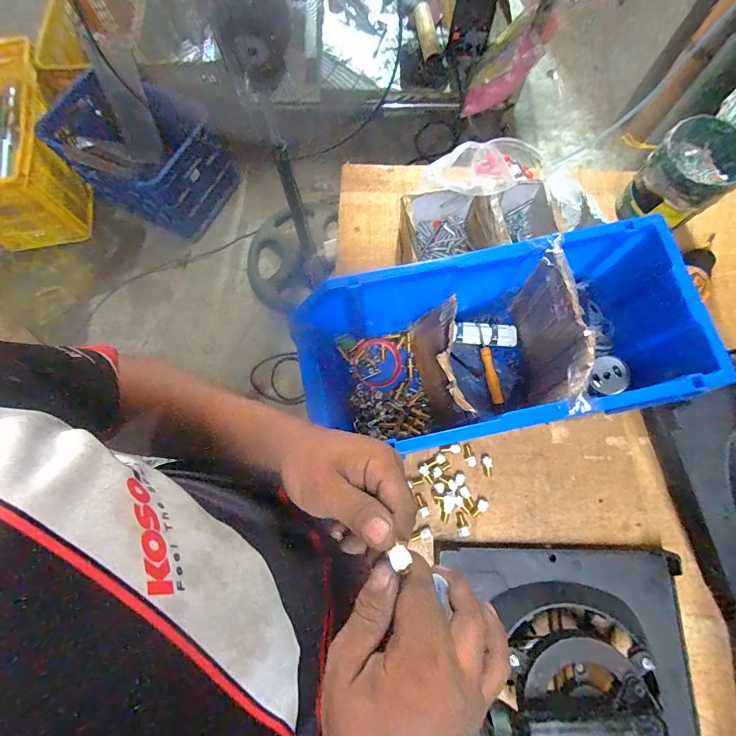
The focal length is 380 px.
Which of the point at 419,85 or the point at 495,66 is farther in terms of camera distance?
the point at 419,85

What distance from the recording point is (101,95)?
1.377 metres

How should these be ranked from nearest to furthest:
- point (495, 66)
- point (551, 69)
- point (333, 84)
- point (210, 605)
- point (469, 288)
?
1. point (210, 605)
2. point (469, 288)
3. point (495, 66)
4. point (333, 84)
5. point (551, 69)

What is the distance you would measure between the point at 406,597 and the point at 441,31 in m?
1.949

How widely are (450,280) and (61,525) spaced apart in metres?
0.404

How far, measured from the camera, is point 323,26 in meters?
1.437

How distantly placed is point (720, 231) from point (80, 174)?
6.014 ft

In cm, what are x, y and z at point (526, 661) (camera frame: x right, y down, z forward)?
(17.7, 32.6, 42.4)

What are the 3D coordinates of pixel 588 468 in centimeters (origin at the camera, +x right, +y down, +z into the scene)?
(30.8, 14.0, 52.4)

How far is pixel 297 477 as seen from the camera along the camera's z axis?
26.9 centimetres

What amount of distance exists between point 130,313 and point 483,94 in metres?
1.582

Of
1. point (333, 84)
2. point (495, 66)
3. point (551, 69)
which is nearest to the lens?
point (495, 66)

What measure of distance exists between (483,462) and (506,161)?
0.491 m

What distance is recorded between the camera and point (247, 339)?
5.024ft

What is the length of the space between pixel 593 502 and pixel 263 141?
5.379 ft

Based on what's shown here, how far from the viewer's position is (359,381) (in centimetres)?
55.6

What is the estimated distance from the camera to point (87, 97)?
137.2 centimetres

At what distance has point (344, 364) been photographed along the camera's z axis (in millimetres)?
555

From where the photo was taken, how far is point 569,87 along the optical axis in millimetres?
1707

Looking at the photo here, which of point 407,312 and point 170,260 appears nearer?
point 407,312

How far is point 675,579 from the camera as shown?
47.4 centimetres

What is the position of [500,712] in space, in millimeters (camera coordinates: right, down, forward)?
(131, 340, 378)

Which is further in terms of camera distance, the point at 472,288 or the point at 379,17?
the point at 379,17
